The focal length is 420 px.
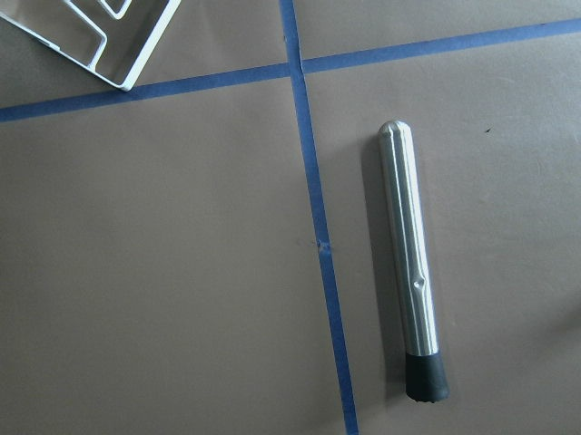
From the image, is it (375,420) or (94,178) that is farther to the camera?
(375,420)

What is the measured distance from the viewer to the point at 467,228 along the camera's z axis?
0.33m

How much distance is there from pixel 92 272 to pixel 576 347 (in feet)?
1.26

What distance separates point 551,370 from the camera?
0.34 metres

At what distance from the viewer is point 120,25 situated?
297 millimetres

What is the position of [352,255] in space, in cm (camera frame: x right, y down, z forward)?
(4.7, 2.7, 32.4)

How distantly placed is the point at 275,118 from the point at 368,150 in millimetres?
73

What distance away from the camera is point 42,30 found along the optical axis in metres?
0.29

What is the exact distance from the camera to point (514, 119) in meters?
0.32

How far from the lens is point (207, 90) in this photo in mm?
306

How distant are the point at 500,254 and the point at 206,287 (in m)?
0.23

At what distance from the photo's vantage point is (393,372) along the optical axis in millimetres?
335

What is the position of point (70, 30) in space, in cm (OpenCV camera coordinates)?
(-15.5, -13.4, 29.6)

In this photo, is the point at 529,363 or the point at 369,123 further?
the point at 529,363

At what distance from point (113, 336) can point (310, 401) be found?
16.2 cm

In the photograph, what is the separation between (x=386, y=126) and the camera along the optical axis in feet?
0.99

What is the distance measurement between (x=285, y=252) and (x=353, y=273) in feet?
0.18

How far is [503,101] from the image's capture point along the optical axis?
12.46 inches

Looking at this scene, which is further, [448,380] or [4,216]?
[448,380]

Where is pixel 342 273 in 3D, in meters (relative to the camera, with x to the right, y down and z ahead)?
(0.040, 0.041, 0.325)

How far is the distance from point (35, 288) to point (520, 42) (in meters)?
0.41
